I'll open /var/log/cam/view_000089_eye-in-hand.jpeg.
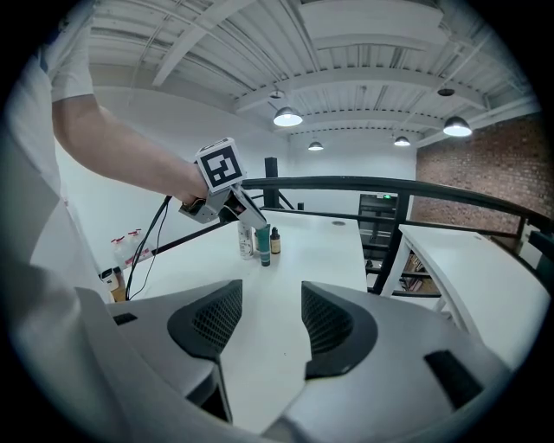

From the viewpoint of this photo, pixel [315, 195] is 542 centimeters away.
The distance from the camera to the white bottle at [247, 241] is 34 centimeters.
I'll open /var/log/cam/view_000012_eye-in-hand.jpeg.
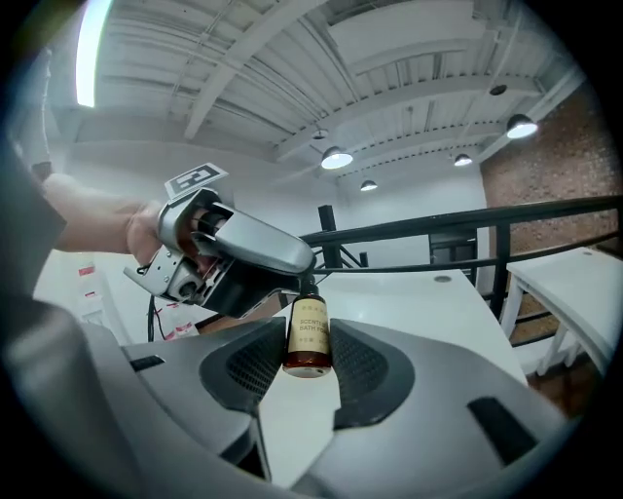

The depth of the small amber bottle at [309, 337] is 9 centimeters.
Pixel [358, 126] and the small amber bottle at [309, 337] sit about 367 centimeters from each other.
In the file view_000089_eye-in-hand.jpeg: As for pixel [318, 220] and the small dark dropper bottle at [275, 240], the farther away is pixel [318, 220].
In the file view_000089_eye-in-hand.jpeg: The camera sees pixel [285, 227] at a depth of 59 centimeters.
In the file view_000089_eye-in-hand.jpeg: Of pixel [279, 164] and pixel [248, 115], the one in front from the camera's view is pixel [248, 115].
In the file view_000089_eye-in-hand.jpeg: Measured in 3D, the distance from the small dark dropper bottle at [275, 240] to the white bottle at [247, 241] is 8 centimeters.
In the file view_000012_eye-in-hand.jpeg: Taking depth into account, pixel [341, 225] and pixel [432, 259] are 376 centimeters apart.
